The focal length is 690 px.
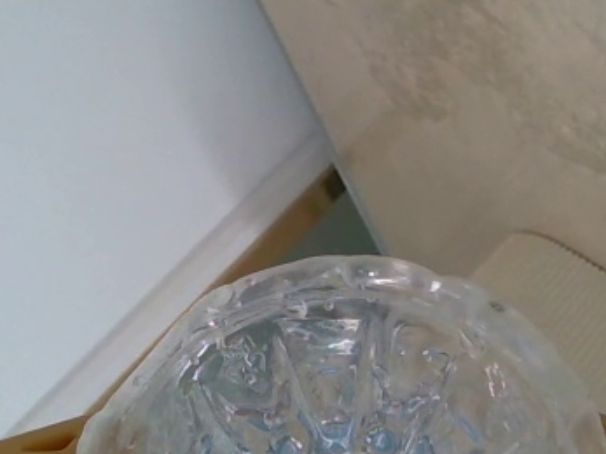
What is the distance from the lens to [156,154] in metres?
0.690

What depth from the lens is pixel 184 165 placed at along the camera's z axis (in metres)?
0.720

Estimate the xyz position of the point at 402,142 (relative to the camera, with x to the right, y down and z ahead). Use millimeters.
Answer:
(83, -70, 563)

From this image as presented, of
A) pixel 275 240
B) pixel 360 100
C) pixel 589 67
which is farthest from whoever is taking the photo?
pixel 275 240

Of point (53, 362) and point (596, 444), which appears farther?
point (53, 362)

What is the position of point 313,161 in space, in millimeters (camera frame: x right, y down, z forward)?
(14, -82, 850)

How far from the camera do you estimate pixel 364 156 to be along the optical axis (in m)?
0.660

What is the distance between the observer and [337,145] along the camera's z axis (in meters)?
0.690

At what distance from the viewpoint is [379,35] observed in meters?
0.453

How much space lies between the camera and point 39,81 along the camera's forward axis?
57.2 centimetres

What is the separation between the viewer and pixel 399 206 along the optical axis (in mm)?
700

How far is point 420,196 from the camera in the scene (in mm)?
625

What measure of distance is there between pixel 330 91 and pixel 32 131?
0.256 metres

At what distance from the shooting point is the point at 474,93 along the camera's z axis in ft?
1.378

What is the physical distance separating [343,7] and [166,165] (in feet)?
1.006

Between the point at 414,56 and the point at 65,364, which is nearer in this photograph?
the point at 414,56

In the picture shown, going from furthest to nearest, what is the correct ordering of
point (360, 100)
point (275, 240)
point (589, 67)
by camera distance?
point (275, 240) > point (360, 100) > point (589, 67)

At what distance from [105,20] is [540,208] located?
1.268 feet

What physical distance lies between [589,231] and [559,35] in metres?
0.168

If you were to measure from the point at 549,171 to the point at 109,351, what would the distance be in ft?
1.776

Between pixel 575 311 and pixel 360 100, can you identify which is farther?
pixel 360 100

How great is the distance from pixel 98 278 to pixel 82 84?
213mm

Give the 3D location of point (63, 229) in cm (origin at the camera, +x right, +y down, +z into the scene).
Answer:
(-22.5, 0.2, 66.1)
